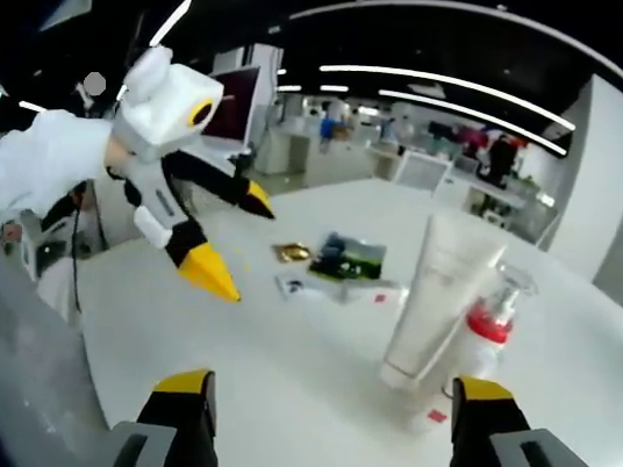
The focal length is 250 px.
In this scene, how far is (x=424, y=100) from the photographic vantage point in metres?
3.136

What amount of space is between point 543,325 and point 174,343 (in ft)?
2.032

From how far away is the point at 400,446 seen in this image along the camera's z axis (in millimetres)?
151

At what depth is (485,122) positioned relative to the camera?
2698 mm

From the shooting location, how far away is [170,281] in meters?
0.334

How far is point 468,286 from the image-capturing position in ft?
0.485

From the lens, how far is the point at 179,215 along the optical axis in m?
0.161

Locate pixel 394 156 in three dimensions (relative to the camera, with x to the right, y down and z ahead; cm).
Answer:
(83.9, -82.3, 238.5)

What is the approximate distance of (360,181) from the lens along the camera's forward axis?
101.6 cm

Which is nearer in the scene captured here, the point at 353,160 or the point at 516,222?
the point at 516,222

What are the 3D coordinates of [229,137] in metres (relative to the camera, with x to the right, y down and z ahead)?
(-0.236, -0.277, 0.644)

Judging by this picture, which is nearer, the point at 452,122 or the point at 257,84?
the point at 257,84

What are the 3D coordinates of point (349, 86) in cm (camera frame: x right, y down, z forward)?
(56.3, -250.6, 361.4)

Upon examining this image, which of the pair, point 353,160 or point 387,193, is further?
point 353,160

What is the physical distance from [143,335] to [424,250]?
32.1 centimetres

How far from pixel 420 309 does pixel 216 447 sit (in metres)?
0.213

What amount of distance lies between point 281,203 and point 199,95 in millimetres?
524

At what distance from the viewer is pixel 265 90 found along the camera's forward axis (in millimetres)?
3374

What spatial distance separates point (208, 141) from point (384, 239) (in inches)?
23.50

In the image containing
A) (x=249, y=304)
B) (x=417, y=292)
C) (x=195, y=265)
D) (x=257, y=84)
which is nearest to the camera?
(x=195, y=265)

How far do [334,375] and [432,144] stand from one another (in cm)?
370.9

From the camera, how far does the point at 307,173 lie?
10.038 ft

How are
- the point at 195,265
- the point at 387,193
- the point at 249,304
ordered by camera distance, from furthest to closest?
the point at 387,193 > the point at 249,304 > the point at 195,265
